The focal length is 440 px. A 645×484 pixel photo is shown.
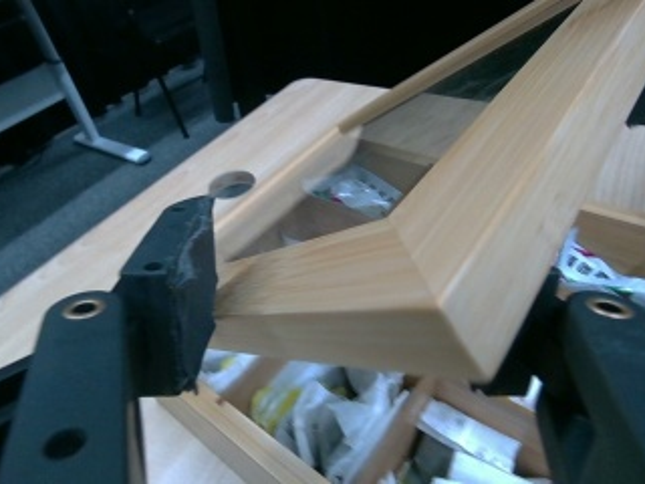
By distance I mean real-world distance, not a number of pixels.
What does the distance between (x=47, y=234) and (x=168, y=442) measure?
5.081ft

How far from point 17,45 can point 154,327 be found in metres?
2.204

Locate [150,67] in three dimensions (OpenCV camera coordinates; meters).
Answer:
(-0.942, -0.953, 2.315)

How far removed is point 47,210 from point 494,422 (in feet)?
6.033

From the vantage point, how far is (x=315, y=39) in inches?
51.31

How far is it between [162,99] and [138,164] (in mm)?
611

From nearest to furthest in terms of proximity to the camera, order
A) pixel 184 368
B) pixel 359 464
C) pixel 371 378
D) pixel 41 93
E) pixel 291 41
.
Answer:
pixel 184 368 → pixel 359 464 → pixel 371 378 → pixel 291 41 → pixel 41 93

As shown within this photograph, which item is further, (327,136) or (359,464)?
(327,136)

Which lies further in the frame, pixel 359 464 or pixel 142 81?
pixel 142 81

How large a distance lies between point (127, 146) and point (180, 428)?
1821mm

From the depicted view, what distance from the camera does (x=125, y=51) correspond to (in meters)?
2.156

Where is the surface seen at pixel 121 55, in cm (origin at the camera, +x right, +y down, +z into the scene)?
(-104.1, -96.8, 218.5)

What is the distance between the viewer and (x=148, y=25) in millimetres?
1715

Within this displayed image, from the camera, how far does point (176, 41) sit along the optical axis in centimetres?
177.9

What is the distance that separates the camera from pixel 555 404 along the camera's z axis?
0.076m

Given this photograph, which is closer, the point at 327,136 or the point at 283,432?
the point at 283,432

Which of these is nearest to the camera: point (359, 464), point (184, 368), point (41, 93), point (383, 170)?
point (184, 368)

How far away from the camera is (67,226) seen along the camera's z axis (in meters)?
1.535

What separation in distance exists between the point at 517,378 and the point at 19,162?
236.9cm

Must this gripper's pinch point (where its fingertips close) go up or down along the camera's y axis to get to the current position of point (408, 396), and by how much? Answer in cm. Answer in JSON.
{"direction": "down", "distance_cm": 6.3}

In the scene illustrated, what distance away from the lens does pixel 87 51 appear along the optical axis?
6.641 feet

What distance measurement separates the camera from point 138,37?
1716mm

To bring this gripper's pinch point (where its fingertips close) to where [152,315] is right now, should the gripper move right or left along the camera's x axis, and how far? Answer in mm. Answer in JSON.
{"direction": "left", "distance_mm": 33}

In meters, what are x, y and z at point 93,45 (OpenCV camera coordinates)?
(-1.116, -0.960, 2.041)

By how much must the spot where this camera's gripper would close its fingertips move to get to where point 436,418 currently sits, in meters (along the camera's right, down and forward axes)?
(0.050, 0.077, 0.088)

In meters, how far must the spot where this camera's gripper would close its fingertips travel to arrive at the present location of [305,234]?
0.198

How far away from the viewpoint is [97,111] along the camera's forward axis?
2175mm
